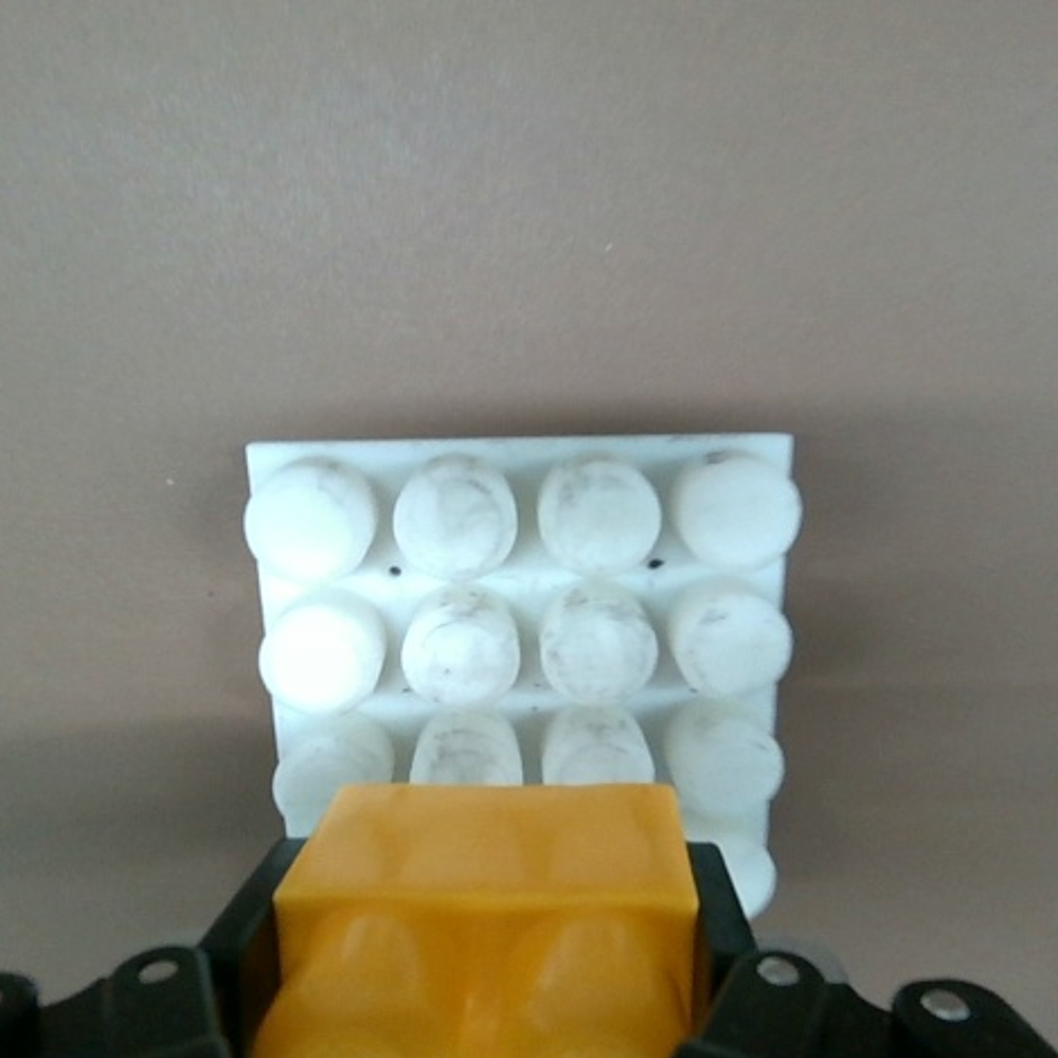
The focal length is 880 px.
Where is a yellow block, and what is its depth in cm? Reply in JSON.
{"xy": [485, 903], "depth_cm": 12.0}
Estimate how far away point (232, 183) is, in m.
0.18
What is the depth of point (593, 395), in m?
0.20
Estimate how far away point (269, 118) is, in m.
0.18
